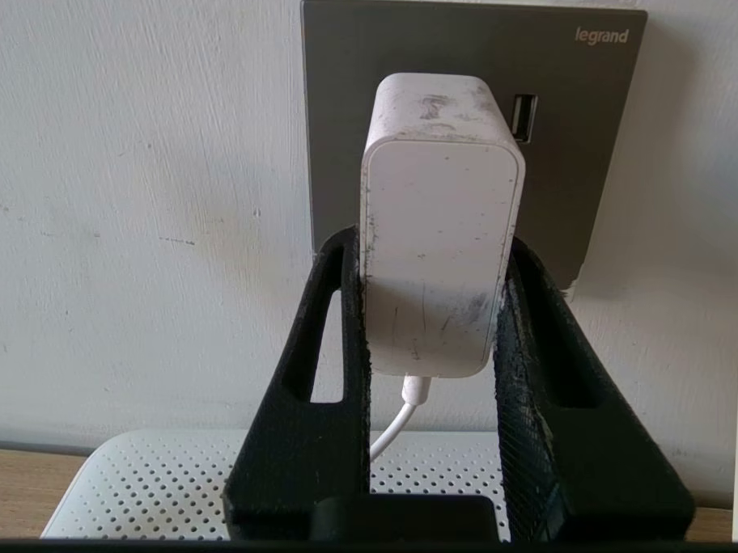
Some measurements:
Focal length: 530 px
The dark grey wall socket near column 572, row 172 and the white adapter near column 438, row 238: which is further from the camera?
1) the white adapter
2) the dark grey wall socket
2
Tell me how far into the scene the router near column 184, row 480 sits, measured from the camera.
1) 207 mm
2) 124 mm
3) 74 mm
1
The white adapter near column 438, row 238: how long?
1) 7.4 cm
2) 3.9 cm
1
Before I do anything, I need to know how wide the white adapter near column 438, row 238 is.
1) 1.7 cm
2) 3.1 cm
2
